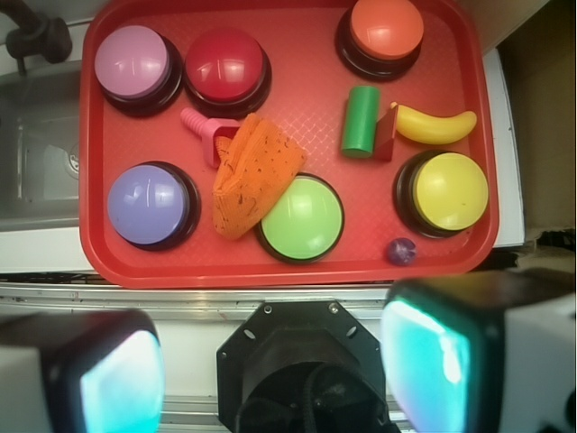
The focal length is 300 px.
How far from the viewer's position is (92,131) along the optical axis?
0.942ft

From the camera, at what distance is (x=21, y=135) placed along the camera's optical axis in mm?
298

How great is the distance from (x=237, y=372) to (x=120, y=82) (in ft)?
0.945

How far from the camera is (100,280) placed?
0.292 meters

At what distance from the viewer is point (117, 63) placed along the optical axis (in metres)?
0.263

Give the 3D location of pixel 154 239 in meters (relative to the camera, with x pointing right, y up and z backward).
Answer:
(-0.108, -0.017, -0.267)

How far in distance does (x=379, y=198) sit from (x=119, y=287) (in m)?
0.273

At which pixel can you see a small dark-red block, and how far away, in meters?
(388,134), 0.259 meters

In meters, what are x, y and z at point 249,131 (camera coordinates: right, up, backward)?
(-0.021, 0.074, -0.247)

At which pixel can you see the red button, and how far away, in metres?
[226,66], 0.262 metres

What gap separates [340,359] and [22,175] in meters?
0.361

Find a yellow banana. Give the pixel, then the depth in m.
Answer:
(436, 125), 0.277 m

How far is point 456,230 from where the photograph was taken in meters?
0.267

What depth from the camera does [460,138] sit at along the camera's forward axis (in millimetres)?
281

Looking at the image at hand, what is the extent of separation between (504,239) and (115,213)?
38.9cm

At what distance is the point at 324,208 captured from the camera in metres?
0.262

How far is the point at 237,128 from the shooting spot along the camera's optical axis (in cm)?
26.7
